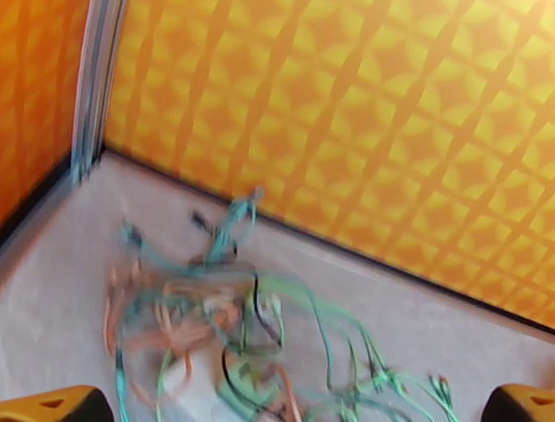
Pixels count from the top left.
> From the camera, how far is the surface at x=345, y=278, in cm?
54.0 cm
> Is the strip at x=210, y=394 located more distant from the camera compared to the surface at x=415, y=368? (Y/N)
N
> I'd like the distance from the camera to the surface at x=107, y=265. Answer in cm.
43.0 cm
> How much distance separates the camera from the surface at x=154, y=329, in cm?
40.0 cm
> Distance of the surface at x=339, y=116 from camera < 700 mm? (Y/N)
Y
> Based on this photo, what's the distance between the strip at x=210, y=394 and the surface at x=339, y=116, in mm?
323 mm
